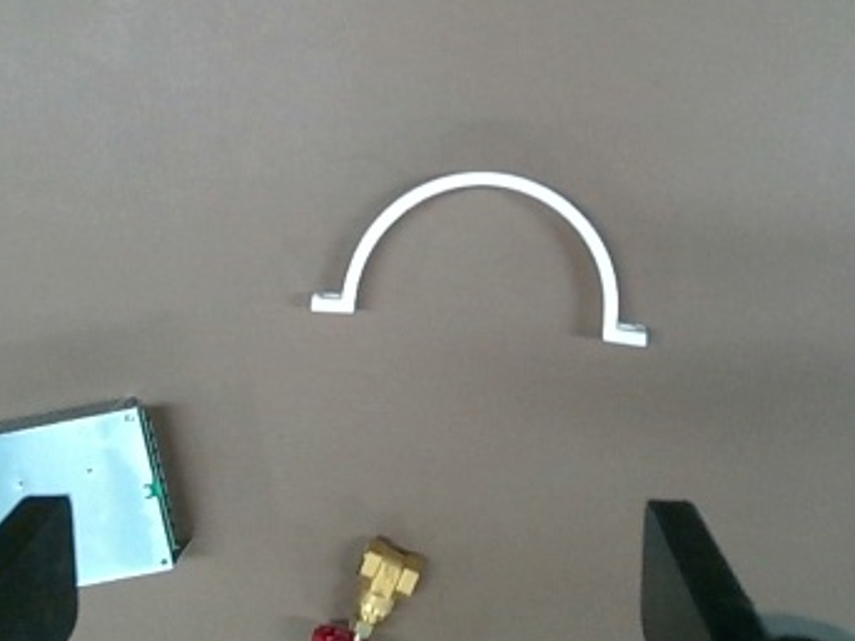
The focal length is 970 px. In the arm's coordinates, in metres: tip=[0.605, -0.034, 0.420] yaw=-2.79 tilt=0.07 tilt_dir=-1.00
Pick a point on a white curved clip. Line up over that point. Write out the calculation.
White curved clip: pixel (325, 303)
Going straight down, the gripper lands at: (415, 279)
Offset right in the picture ≈ -0.052 m
Offset up in the picture ≈ -0.010 m
Picture right, in the arm's axes = (cos(yaw), sin(yaw)) = (cos(-2.79), sin(-2.79)) = (-0.939, -0.344)
Picture up, in the arm's axes = (-sin(yaw), cos(yaw)) = (0.344, -0.939)
Move = offset right · picture right + offset up · picture up = -0.052 · (-0.939, -0.344) + (-0.010) · (0.344, -0.939) = (0.045, 0.027) m
New position = tip + move = (0.605, -0.034) + (0.045, 0.027) = (0.650, -0.007) m
Length of the move = √(0.045² + 0.027²) = 0.052 m
Already lined up (within 0.02 m)? 0.052 ≥ 0.02, so no
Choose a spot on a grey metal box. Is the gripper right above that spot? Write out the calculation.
Grey metal box: pixel (93, 452)
Going straight down, the gripper lands at: (415, 279)
Offset right in the picture ≈ -0.190 m
Offset up in the picture ≈ -0.093 m
Picture right, in the arm's axes = (cos(yaw), sin(yaw)) = (cos(-2.79), sin(-2.79)) = (-0.939, -0.344)
Picture up, in the arm's axes = (-sin(yaw), cos(yaw)) = (0.344, -0.939)
Move = offset right · picture right + offset up · picture up = -0.190 · (-0.939, -0.344) + (-0.093) · (0.344, -0.939) = (0.146, 0.153) m
New position = tip + move = (0.605, -0.034) + (0.146, 0.153) = (0.751, 0.119) m
Length of the move = √(0.146² + 0.153²) = 0.211 m
Lined up (within 0.02 m)? 0.211 ≥ 0.02, so no
